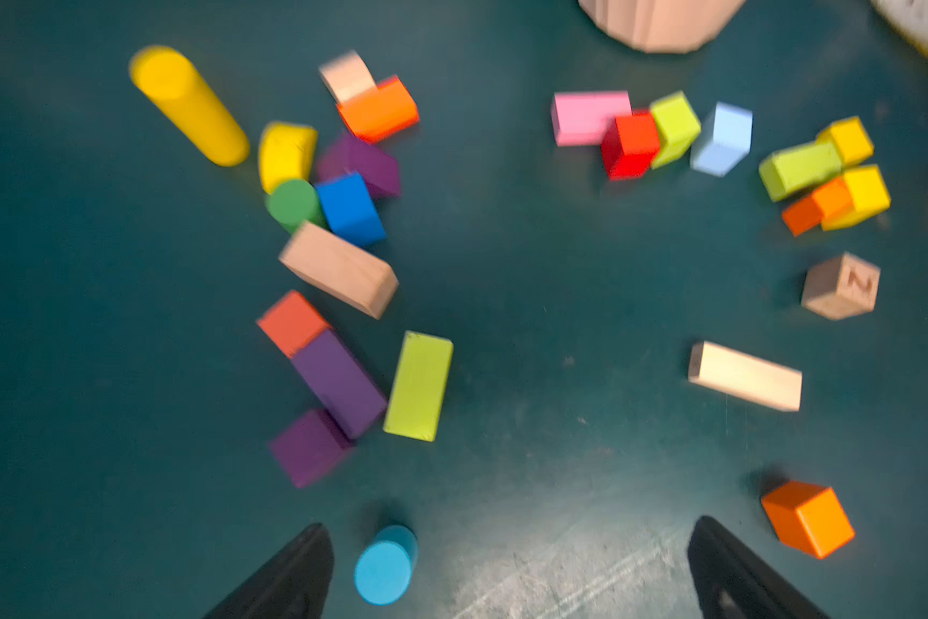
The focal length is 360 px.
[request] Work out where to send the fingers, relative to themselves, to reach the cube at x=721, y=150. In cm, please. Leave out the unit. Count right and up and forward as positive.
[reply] +16.1, +7.5, +23.6
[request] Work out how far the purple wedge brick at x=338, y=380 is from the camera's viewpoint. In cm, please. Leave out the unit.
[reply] 22.0
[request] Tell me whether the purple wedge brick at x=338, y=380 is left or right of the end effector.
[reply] left
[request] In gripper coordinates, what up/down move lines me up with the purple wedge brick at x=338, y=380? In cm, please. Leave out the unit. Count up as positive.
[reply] -4.0
